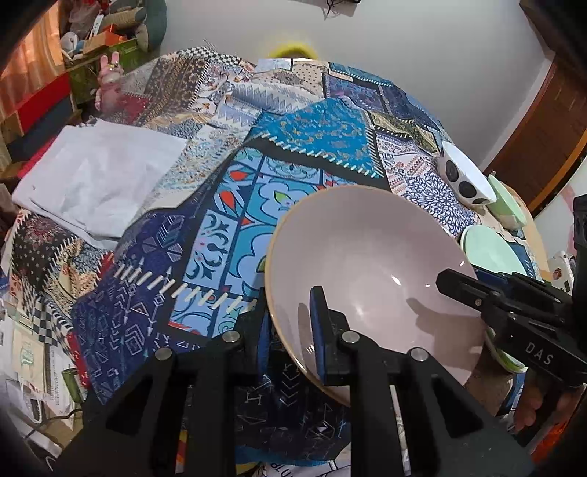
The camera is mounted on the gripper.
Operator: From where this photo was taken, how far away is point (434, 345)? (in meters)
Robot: 0.120 meters.
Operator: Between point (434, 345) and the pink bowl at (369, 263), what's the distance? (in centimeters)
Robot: 8.0 centimeters.
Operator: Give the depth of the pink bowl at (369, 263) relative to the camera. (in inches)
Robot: 6.5 inches.
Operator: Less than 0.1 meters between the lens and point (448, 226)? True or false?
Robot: False.
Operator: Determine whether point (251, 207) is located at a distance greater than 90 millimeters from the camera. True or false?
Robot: True.
